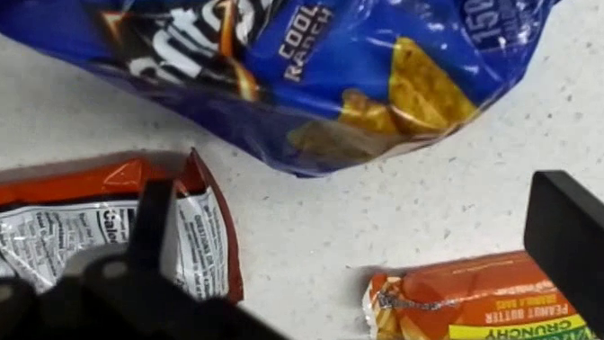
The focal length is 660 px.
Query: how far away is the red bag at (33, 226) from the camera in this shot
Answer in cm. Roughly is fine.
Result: 24
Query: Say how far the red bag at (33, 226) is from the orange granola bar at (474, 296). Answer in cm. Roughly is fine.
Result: 19
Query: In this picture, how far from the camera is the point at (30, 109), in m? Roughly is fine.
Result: 0.24
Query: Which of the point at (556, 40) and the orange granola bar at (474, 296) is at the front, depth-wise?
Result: point at (556, 40)
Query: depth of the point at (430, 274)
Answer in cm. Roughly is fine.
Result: 31
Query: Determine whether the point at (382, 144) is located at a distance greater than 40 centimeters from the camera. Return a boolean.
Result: False
